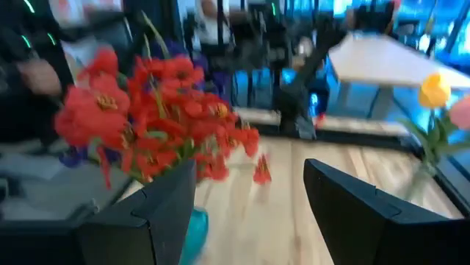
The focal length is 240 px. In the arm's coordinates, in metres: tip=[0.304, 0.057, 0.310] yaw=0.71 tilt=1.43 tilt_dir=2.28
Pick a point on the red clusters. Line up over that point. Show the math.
Red clusters: pixel (147, 103)
Going straight down, the gripper lands: below the picture
Offset right in the picture ≈ -0.081 m
Offset up in the picture ≈ 0.095 m
Picture right, in the arm's axes = (cos(yaw), sin(yaw)) = (cos(0.71), sin(0.71)) = (0.758, 0.652)
Picture up, in the arm's axes = (-sin(yaw), cos(yaw)) = (-0.652, 0.758)
Move = offset right · picture right + offset up · picture up = -0.081 · (0.758, 0.652) + 0.095 · (-0.652, 0.758) = (-0.123, 0.019) m
Target = tip + move = (0.304, 0.057) + (-0.123, 0.019) = (0.181, 0.076) m
Length of the move = √((-0.123)² + 0.019²) = 0.124 m
Lined up already (within 0.02 m)? 0.124 ≥ 0.02, so no
